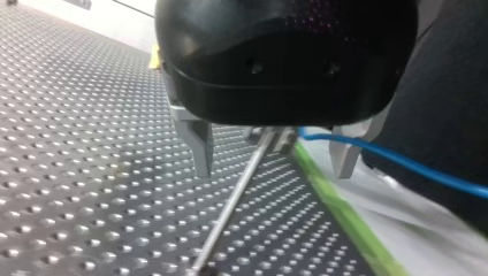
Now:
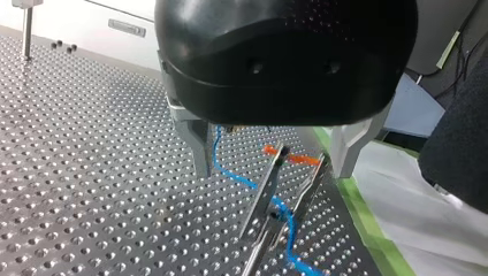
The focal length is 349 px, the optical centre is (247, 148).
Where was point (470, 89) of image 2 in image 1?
[406, 82]
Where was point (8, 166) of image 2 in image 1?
out of view
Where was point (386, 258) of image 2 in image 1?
[343, 213]
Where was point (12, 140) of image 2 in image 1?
out of view
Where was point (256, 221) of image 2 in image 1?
hidden
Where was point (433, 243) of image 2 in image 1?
[379, 207]
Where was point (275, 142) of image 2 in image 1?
hidden
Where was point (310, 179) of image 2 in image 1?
hidden
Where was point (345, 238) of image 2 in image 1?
[306, 195]
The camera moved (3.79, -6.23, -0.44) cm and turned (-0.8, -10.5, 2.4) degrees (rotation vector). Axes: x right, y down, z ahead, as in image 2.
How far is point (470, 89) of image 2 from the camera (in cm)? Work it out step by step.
In image 1: (406, 82)
Lens distortion: small
With the camera's turn undone = (406, 82) rotated by (0.8, 10.5, -2.4) degrees = (488, 61)
Shift in y = 61 - 89 = -28 px
Pixels from centre = 61 - 148 = -87 px
Depth = (focal length * move down - pixels from centre * move ahead) / shift = (349 * (-6.23) - (-87) * (-0.44)) / (-28) = (-2174.27 - 38.28) / (-28) = -2212.55 / (-28) = 79.0 cm
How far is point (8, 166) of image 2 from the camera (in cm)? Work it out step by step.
In image 1: out of view, so can't triangulate
Estimated depth ~ 34.9 cm
